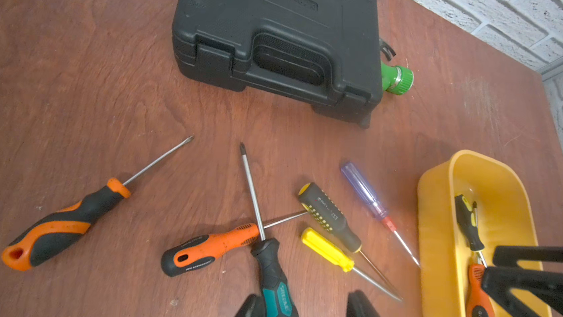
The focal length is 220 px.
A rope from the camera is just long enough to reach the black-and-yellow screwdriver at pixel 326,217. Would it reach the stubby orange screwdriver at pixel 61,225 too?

Yes

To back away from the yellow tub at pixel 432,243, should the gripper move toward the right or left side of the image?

Left

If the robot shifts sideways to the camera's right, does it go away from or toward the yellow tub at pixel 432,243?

Toward

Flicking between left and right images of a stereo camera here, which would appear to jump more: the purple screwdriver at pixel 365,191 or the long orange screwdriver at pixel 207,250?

The long orange screwdriver

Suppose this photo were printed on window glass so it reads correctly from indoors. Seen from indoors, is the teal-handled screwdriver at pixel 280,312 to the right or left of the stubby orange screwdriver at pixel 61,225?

Right

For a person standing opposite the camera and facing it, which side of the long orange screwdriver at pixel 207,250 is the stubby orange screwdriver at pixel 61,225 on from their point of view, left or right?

Right

